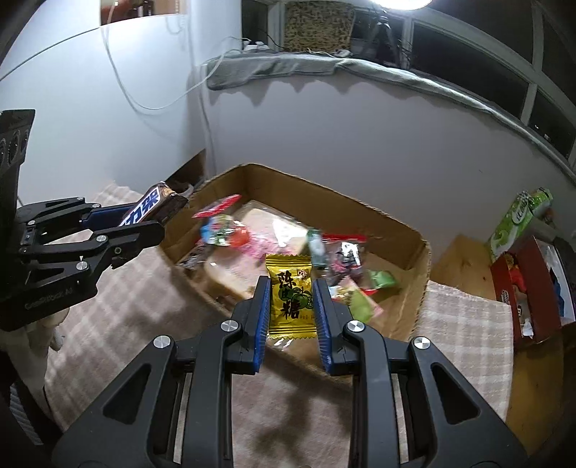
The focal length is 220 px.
Checking: how far is the point at (254, 264) from my camera right now? Depth: 21.2 centimeters.
Is the distance from the camera to the point at (167, 377) greater than the distance to the point at (280, 263)? (yes/no) no
How far is the point at (372, 121) from me, looking through this camera? That's 49.8 centimeters.
How far into the scene is the point at (196, 152), counting from the camera? About 71.4 centimeters.
Please compare the point at (146, 220) and the point at (176, 333) and say which is nearer to the camera. The point at (146, 220) is closer.
How far would I have to move to get from the point at (254, 264) to the point at (196, 152) in a straight line? About 65.7 centimeters.
Now find how far the point at (372, 121) is from the point at (167, 377). It comes to 60.7 centimeters.
